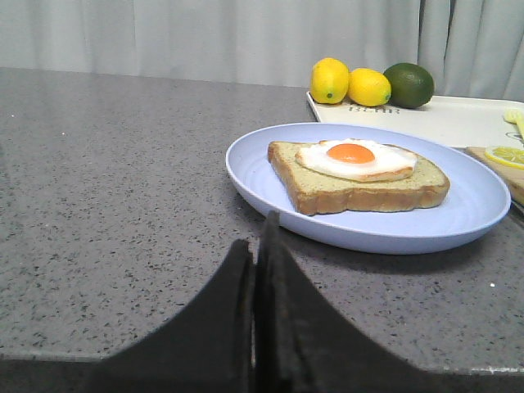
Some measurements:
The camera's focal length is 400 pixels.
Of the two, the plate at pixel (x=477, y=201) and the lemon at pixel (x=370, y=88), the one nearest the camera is the plate.
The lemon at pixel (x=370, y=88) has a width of 2.4 in.
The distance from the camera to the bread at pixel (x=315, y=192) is 11.8 in.
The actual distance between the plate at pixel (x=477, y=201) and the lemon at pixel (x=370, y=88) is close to 13.0 in.
